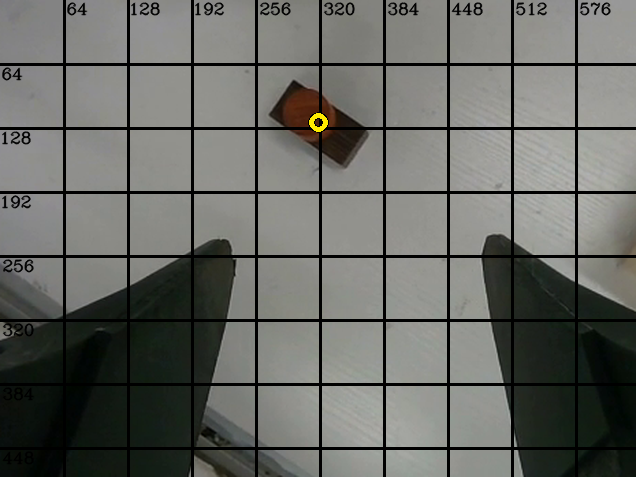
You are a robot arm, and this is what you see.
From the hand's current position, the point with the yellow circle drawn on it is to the left.
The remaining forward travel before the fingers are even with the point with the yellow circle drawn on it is 154 millimeters.
